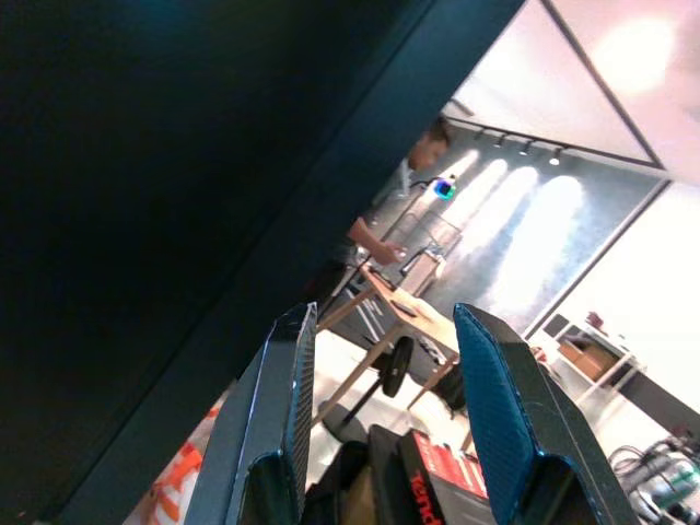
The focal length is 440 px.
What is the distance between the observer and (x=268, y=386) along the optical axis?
0.081 metres

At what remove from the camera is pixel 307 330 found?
0.099m

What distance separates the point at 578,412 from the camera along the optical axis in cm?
7.7

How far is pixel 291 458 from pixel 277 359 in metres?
0.022

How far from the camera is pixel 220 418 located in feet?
0.257

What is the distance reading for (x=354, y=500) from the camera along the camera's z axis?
0.956 meters

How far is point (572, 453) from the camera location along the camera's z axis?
6.8cm

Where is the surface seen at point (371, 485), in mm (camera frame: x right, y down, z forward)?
(44, 479, 937)

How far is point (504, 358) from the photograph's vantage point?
0.281ft

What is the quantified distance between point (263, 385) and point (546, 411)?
0.162 ft

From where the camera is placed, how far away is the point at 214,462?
70mm

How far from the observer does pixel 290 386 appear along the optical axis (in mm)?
80

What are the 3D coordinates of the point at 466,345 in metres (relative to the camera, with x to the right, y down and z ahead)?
(0.027, 0.020, 0.104)

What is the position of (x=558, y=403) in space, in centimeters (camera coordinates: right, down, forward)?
(3.6, 2.5, 7.7)

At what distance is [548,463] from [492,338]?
0.092ft
